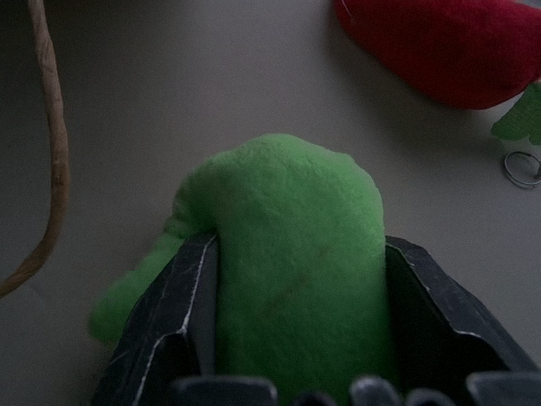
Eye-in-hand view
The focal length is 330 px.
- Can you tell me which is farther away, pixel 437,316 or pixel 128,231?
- Pixel 128,231 is deeper.
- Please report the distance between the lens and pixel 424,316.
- Its depth is about 0.065 metres.
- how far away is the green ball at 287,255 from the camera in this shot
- Roughly 0.078 metres.
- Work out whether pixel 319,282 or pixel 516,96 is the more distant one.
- Pixel 516,96 is more distant.
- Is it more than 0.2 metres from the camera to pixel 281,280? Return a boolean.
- false
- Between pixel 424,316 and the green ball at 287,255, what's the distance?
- Roughly 0.031 metres.
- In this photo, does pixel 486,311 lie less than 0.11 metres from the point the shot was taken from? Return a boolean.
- true
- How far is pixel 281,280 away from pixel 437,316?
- Just about 0.032 metres.
